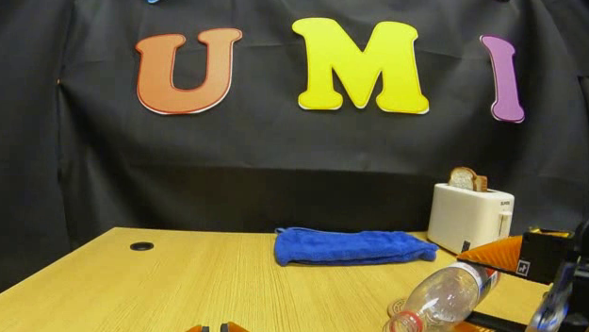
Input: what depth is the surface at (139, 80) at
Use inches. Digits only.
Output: 28.2
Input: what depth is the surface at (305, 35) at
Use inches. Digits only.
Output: 28.6
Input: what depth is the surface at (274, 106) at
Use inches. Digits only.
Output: 28.4
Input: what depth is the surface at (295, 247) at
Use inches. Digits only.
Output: 22.4
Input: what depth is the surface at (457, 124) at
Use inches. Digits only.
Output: 28.6
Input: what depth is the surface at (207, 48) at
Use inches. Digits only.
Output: 29.1
